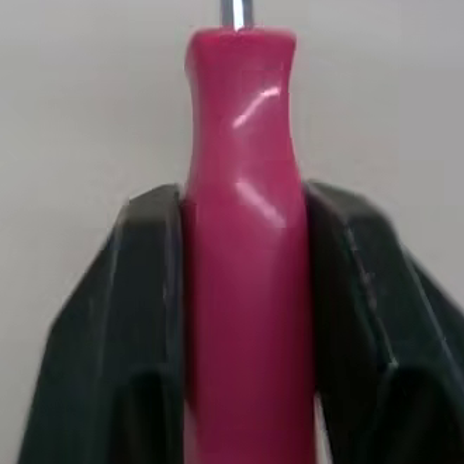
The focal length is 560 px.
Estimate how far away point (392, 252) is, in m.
0.067
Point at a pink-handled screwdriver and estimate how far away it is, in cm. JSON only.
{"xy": [249, 390], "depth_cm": 7.4}
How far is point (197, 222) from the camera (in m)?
0.083
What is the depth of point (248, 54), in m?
0.090
